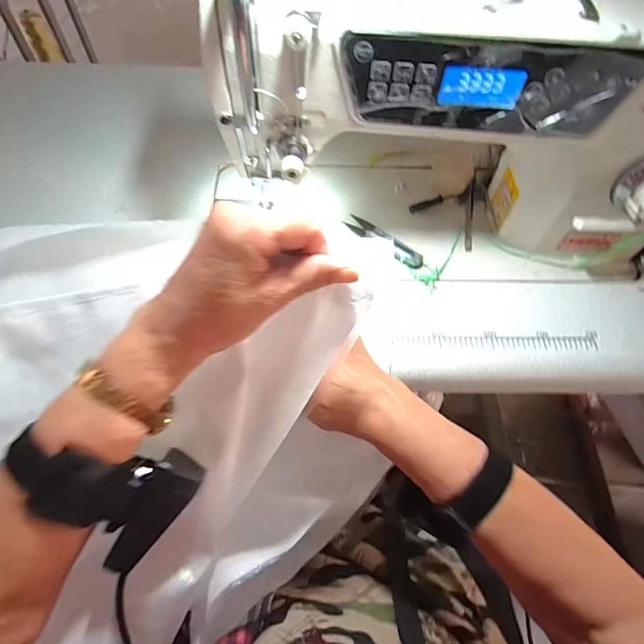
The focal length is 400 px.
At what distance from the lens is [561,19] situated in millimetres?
263

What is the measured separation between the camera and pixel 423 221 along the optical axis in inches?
17.80

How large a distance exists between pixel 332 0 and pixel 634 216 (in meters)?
0.295

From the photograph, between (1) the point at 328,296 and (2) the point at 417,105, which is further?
(2) the point at 417,105

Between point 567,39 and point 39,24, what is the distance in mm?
2164

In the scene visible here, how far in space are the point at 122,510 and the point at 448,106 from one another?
34.5 cm

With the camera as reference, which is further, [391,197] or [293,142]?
[391,197]

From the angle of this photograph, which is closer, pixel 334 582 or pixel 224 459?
pixel 224 459

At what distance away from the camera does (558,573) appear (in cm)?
24.5

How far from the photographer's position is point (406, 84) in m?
0.285

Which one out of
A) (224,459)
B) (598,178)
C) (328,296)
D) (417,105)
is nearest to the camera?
(328,296)

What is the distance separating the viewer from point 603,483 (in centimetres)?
83.6

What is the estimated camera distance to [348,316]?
247mm

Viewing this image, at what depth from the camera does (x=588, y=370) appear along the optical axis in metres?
0.373

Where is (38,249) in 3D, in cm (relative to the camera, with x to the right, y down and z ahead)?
(-24.0, -6.1, 34.2)

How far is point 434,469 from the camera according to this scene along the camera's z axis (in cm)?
27.5

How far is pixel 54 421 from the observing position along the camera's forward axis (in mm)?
209

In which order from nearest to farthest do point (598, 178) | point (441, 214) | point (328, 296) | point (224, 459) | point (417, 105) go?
point (328, 296), point (224, 459), point (417, 105), point (598, 178), point (441, 214)

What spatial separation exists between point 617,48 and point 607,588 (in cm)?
33.8

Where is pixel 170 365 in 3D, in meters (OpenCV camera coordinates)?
(-0.083, 0.024, 0.220)

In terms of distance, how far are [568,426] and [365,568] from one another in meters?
0.716

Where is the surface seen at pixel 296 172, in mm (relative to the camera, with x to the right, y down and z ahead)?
(-20, -118, 319)

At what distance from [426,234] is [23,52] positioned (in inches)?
63.86
